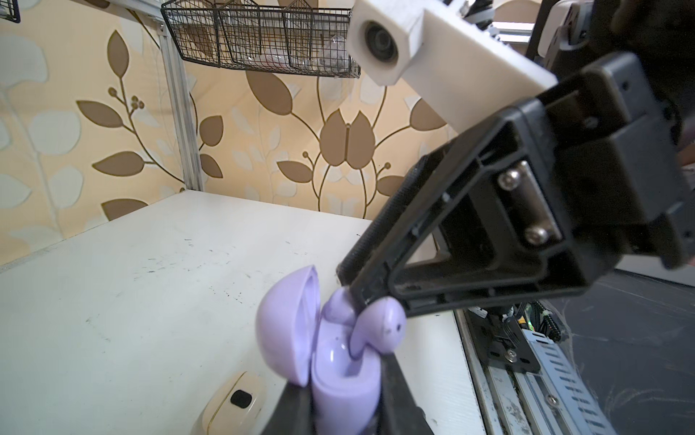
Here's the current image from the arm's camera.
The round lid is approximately 0.8 in in width.
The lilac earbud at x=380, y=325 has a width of 0.7 in.
